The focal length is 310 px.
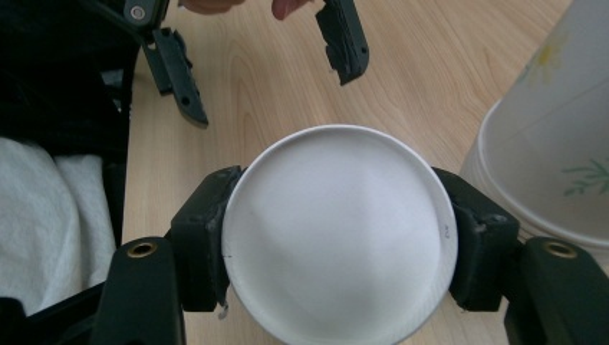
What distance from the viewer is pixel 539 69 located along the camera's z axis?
0.094 metres

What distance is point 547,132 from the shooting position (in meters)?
0.091

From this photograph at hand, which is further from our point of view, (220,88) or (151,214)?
(220,88)

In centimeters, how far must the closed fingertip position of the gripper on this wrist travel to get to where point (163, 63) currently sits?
8.4

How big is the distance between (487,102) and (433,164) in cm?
7.4

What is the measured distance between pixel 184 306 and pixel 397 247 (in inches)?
2.05

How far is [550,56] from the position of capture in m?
0.089

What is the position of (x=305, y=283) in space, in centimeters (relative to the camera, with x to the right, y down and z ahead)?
(0.0, 2.7, 7.7)

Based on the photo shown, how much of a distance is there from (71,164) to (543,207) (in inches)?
15.52

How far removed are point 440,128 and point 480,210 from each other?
0.636 feet

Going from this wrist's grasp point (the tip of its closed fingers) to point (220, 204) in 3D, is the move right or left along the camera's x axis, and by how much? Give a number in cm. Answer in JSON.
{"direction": "left", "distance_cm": 2.9}

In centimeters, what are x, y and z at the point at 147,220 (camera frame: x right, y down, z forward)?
(-13.2, 4.1, 26.3)

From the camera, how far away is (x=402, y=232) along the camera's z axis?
0.077 metres

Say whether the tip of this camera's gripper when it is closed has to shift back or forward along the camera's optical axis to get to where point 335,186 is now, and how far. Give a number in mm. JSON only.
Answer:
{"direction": "back", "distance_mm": 35}

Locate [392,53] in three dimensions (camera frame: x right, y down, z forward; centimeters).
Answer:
(8.6, -11.4, 30.0)

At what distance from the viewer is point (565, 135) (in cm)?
8.6

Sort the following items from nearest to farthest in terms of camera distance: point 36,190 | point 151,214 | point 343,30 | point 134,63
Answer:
point 343,30
point 151,214
point 36,190
point 134,63

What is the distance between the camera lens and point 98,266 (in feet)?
0.841

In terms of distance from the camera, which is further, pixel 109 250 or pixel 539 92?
pixel 109 250

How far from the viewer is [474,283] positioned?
0.072 m

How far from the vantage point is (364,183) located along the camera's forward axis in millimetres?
78

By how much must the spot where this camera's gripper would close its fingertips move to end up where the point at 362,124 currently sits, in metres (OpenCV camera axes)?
(0.041, -0.047, 0.154)

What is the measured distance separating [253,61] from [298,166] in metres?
0.288

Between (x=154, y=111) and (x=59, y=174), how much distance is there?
0.107 metres

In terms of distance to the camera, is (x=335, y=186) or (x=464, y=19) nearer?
(x=335, y=186)

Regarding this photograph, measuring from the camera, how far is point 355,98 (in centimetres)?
28.2

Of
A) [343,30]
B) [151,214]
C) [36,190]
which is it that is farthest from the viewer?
[36,190]
